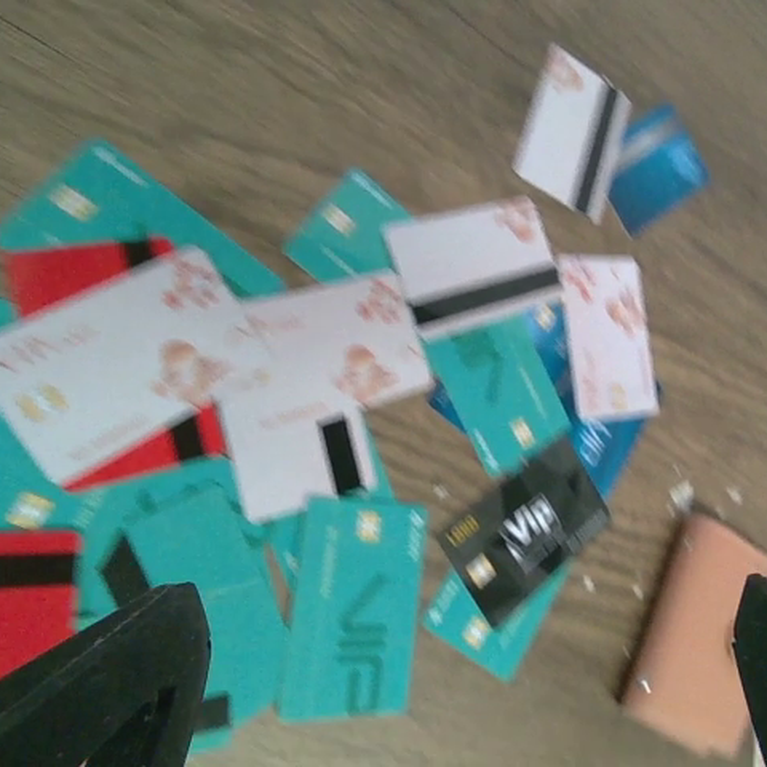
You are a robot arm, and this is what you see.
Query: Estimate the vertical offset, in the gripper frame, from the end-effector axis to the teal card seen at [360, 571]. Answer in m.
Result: 0.105 metres down
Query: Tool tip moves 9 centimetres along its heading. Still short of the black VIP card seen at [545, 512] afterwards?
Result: yes
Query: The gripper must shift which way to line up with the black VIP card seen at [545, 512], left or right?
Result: right
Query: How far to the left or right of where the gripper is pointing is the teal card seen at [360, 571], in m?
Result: 0.045 metres to the left
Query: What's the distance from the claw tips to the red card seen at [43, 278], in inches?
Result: approx. 8.1 inches
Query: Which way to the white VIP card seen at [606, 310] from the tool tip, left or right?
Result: right
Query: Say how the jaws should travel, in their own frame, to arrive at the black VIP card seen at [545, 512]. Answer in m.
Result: 0.037 metres to the right, 0.110 metres down, 0.178 metres forward
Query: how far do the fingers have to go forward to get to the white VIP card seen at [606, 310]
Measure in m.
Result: approx. 0.250 metres
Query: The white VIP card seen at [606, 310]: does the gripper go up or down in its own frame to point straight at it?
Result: down
